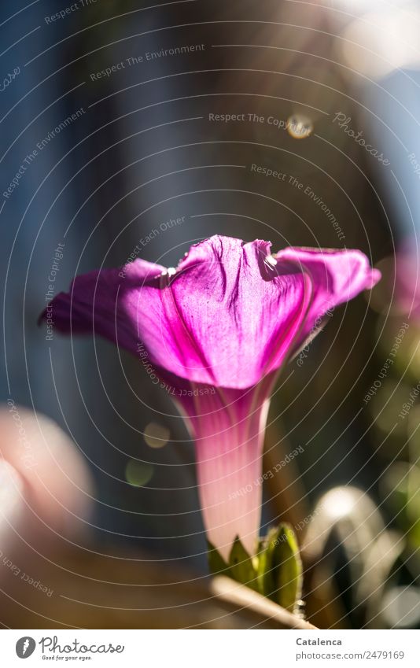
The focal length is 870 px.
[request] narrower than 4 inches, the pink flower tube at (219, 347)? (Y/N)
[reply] Y.
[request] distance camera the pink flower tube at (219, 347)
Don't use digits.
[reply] Five inches.
